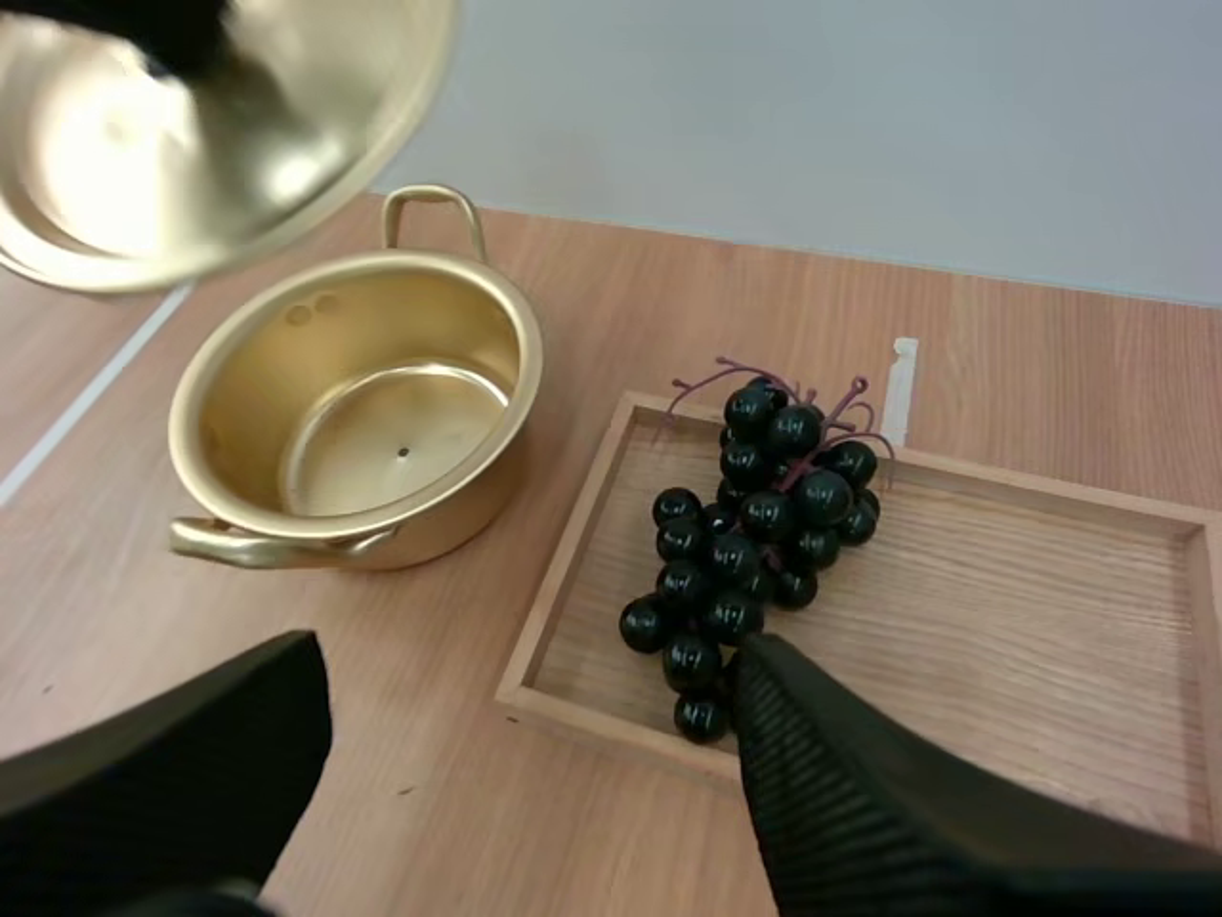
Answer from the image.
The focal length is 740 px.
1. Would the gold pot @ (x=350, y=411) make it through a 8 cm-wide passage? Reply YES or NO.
NO
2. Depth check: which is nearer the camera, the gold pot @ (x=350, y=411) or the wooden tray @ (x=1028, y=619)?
The wooden tray
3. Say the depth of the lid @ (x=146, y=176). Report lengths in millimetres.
Roughly 214 mm
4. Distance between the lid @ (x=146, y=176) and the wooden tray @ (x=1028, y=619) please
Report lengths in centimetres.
Roughly 34.7 cm
